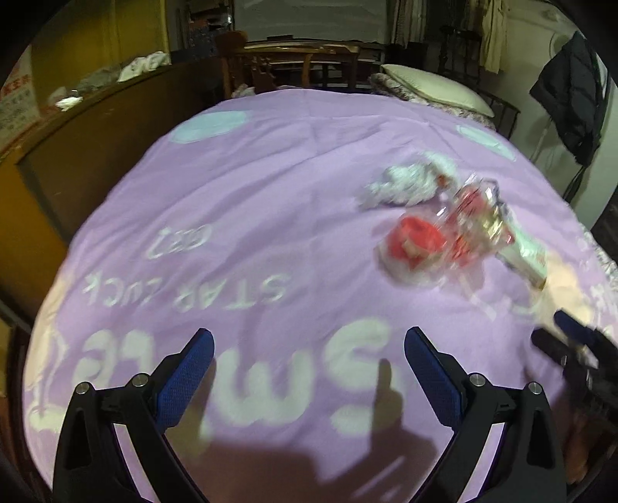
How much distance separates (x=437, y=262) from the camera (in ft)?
0.476

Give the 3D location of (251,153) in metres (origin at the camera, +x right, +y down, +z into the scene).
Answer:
(-0.074, -0.137, 0.271)

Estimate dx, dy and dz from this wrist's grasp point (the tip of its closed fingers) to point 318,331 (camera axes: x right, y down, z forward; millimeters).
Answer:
(5, 6, 10)

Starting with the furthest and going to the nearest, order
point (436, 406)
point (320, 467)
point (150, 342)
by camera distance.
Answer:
point (150, 342), point (320, 467), point (436, 406)

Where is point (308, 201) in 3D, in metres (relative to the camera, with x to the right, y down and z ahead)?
(-0.001, -0.055, 0.209)

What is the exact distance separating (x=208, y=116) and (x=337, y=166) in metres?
0.340

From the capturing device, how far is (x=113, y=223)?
0.196 metres

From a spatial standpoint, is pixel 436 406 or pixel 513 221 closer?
pixel 436 406

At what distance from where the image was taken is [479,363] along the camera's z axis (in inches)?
4.79

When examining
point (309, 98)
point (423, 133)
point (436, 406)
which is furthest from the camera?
point (309, 98)

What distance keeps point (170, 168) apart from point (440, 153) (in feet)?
1.265

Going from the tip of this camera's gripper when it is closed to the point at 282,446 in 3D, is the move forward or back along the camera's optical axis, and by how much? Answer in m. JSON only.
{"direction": "back", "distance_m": 0.031}

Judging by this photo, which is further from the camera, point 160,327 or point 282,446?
point 160,327

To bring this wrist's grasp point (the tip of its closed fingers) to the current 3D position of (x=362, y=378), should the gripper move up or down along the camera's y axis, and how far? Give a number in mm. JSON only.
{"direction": "down", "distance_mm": 31}

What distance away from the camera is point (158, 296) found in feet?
0.491

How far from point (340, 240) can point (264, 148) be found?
0.182 metres

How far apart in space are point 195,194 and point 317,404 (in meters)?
0.211

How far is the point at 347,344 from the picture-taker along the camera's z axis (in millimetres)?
135

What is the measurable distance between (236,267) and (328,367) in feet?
0.305

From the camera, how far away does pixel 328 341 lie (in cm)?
13.6

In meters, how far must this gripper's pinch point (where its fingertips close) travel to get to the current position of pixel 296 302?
0.024

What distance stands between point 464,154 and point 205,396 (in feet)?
1.477

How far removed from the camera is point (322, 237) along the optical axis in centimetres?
18.3

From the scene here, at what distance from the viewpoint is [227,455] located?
3.65 inches

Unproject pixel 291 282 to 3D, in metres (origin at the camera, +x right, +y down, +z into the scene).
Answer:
(-0.012, 0.013, 0.160)

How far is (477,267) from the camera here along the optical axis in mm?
168

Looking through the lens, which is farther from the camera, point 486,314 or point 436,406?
point 486,314
